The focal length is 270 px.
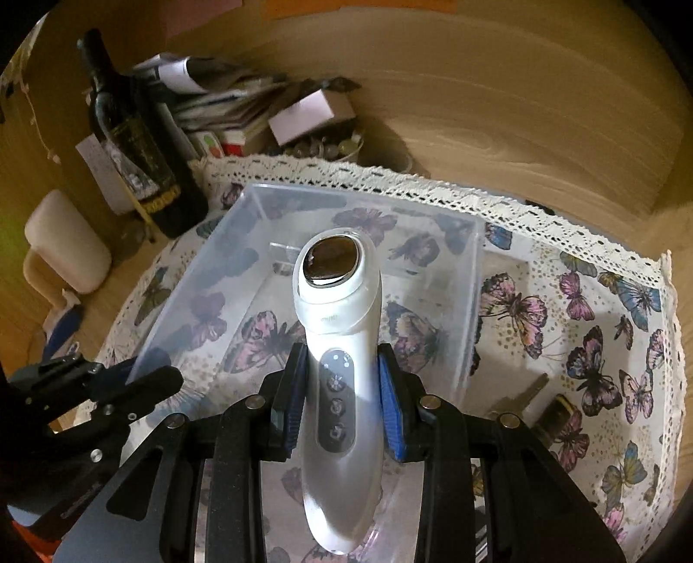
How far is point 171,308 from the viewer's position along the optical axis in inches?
5.23

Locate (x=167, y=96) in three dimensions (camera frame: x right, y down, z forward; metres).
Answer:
(-0.184, -0.204, 0.185)

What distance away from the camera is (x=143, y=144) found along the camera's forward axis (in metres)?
0.18

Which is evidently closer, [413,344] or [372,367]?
[372,367]

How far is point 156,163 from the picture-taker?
207 mm

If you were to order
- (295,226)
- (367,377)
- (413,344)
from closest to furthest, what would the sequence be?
(367,377)
(413,344)
(295,226)

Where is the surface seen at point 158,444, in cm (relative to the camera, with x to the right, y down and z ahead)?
(-5.1, 4.4, 5.2)

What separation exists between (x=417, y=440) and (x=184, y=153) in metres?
0.33

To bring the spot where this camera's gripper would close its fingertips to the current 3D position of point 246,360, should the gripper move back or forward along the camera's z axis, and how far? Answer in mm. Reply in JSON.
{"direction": "forward", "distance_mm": 56}

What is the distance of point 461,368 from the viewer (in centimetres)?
10.1

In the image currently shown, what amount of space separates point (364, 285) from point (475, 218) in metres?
0.09

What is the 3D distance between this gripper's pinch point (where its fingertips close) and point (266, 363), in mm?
79

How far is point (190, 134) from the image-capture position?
0.23m

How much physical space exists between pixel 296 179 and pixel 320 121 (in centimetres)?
6.5

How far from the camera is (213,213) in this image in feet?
0.96

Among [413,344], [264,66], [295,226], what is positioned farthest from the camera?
[264,66]

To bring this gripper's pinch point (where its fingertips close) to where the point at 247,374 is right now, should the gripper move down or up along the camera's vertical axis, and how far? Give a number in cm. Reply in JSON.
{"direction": "down", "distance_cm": 2.7}

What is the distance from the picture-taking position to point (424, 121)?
25.2 centimetres

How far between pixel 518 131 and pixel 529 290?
7.05 inches

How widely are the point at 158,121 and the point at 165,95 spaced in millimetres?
33

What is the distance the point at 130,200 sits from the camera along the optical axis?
0.30m

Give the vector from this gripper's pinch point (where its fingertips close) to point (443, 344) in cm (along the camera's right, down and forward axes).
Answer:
(7.3, 0.4, 4.8)

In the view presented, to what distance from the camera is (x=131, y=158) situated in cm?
18.4

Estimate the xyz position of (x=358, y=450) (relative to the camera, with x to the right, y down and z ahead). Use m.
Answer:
(0.007, 0.062, 0.088)

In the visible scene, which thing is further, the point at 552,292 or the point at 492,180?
the point at 492,180

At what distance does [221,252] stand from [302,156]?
141 mm

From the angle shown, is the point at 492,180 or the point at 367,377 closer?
the point at 367,377
